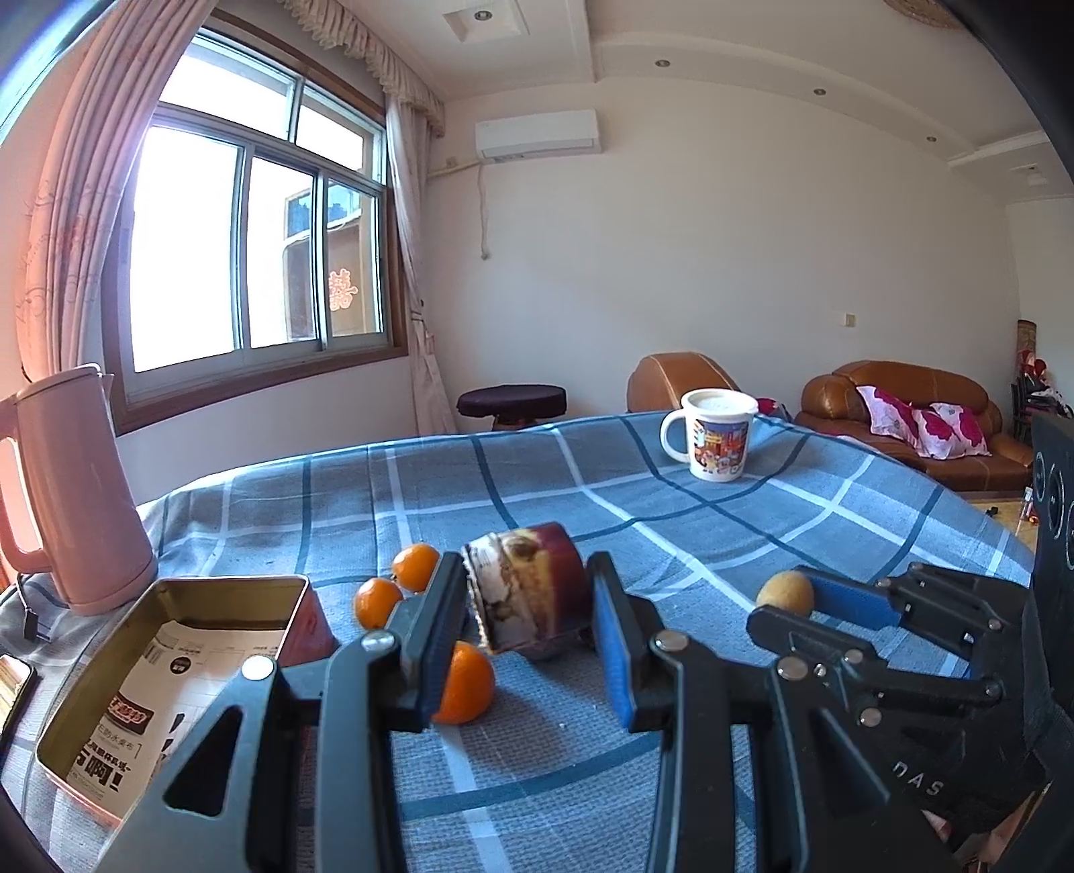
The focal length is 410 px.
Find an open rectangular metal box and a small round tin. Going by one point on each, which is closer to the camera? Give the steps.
Open rectangular metal box: at (221, 606), depth ≈ 23.0 cm
Small round tin: at (527, 592), depth ≈ 10.2 cm
Compare the depths: 10.2 < 23.0
Answer: small round tin
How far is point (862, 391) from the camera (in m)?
1.80
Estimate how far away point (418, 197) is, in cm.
203.0
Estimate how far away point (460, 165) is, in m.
2.21
